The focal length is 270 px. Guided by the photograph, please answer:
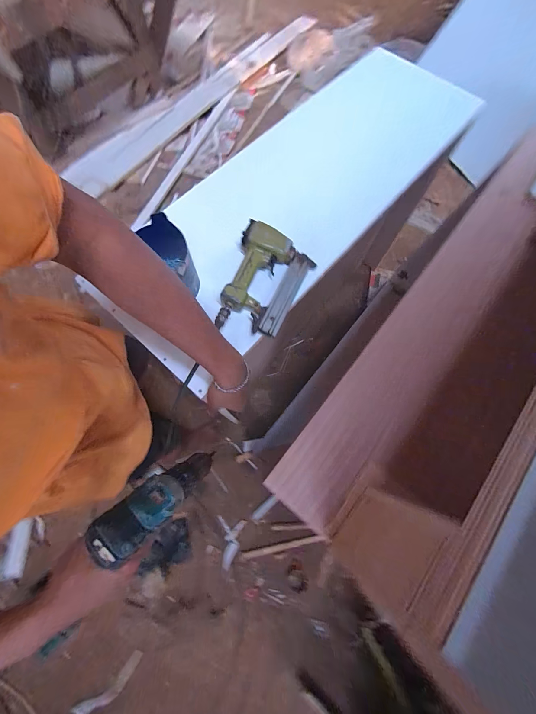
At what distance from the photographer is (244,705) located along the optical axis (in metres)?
0.941

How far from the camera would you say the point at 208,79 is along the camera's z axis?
1.900m

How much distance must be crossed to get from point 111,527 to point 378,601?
3.576 ft

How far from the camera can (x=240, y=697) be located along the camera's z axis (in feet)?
3.218

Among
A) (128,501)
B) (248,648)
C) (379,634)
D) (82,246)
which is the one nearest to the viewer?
(82,246)

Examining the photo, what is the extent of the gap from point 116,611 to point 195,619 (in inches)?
11.73

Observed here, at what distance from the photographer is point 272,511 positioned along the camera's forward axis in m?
1.194

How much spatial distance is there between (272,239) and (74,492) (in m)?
0.578

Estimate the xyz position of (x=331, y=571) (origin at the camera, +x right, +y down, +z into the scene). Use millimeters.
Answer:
(258, 873, 1084)

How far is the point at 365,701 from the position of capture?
905 millimetres

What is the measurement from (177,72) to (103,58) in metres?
0.652

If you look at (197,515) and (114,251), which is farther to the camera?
(197,515)

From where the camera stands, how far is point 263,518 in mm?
1183

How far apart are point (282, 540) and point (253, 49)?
10.182 ft

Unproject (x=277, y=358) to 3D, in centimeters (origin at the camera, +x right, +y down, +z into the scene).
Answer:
(4.9, 1.0, 140.1)

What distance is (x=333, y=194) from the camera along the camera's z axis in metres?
1.235

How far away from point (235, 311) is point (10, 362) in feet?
1.256

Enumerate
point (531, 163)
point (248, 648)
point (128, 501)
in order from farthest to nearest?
point (248, 648) → point (531, 163) → point (128, 501)

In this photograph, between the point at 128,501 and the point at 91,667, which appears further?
the point at 91,667

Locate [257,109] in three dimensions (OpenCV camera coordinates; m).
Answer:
(-0.080, -1.867, 2.010)

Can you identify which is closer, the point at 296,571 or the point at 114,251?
the point at 114,251

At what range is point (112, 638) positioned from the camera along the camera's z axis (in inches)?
37.93

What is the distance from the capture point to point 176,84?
1.959 m
